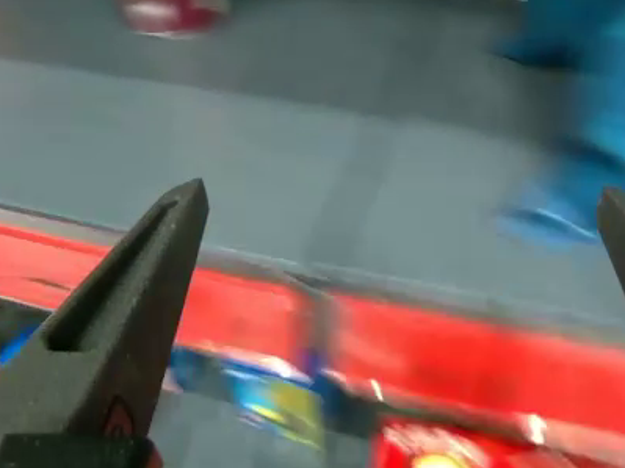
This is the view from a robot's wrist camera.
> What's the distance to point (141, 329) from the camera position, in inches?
about 3.6 inches
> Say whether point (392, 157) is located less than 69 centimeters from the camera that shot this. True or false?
true
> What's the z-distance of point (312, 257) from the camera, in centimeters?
about 23.4 centimeters
